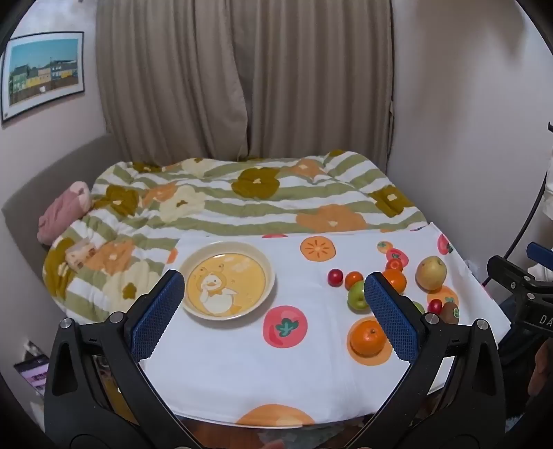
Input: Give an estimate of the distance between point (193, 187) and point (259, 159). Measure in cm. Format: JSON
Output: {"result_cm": 52.0}
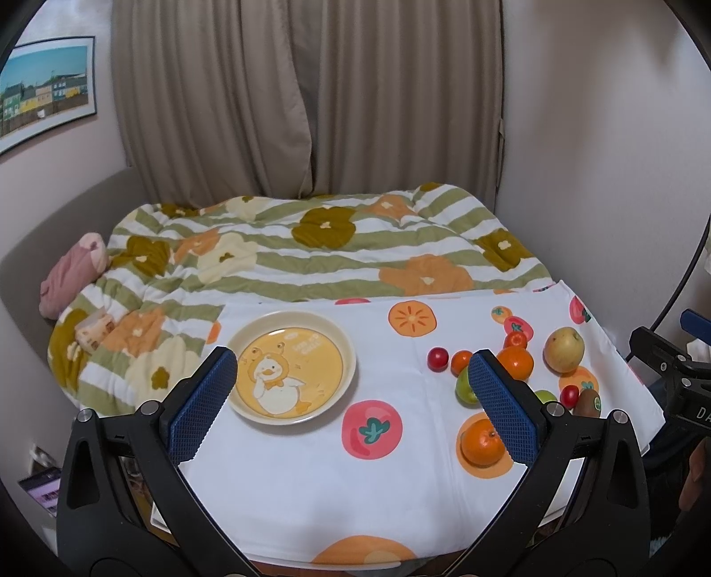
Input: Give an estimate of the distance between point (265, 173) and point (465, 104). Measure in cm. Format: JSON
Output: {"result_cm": 109.2}
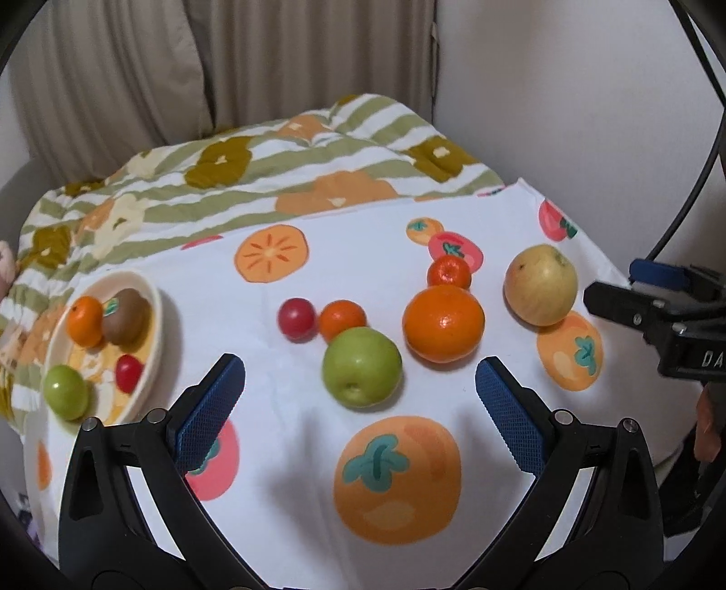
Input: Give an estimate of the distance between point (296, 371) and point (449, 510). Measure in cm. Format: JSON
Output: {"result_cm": 15.5}
